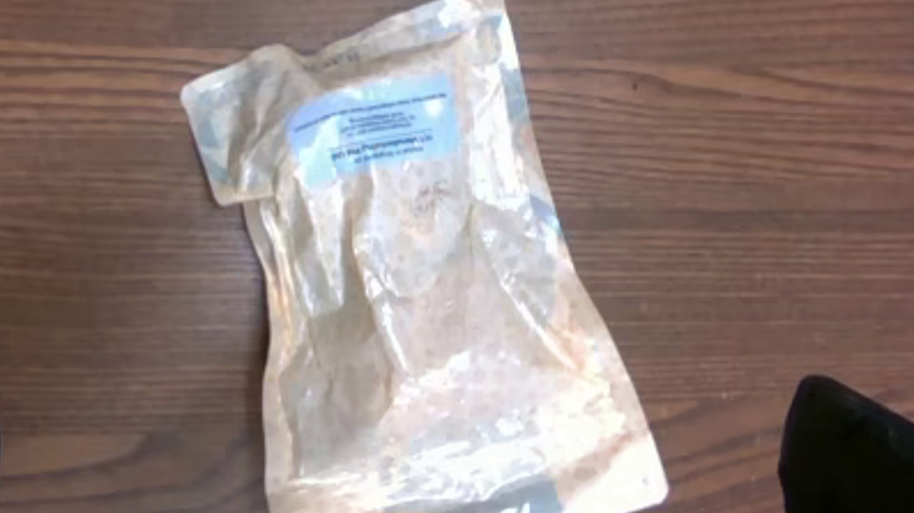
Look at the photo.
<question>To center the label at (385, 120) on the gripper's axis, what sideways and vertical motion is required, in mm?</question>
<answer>right by 4 and down by 51</answer>
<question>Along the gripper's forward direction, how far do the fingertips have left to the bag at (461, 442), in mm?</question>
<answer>146</answer>
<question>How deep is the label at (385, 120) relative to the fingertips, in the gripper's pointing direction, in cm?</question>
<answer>21.2</answer>
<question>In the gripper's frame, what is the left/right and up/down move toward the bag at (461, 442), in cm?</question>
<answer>right by 3.4 and down by 16.2</answer>
